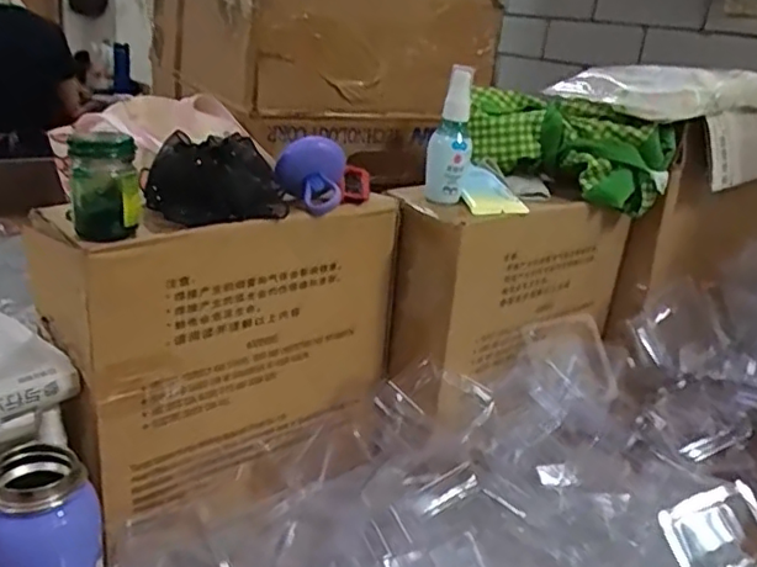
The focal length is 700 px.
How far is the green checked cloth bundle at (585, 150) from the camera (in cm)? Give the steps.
Opposite edges: (470, 116), (668, 175)
Physical size ≈ 21.5 cm
Size in the image = √((668 − 470)² + (175 − 116)²) = 207 px
Distance from the camera = focal length × physical size ÷ size in the image = 700 × 21.5 ÷ 207 = 72.7 cm
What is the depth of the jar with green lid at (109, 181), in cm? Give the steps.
Opposite edges: (103, 132), (108, 242)
Physical size ≈ 7.6 cm
Size in the image = √((108 − 103)² + (242 − 132)²) = 110 px
Distance from the camera = focal length × physical size ÷ size in the image = 700 × 7.6 ÷ 110 = 48.4 cm
